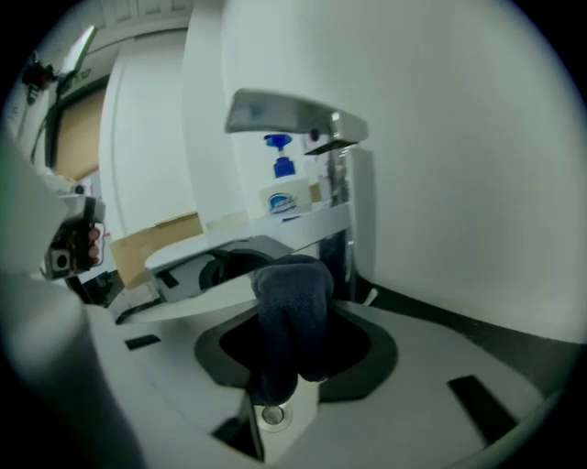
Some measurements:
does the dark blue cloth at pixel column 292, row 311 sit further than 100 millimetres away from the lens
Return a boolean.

false

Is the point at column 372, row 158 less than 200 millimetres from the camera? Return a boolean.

true

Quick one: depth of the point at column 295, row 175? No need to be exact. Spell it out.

one hundred fifty-seven millimetres

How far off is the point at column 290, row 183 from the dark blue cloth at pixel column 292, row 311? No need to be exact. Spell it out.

one hundred thirty-three millimetres

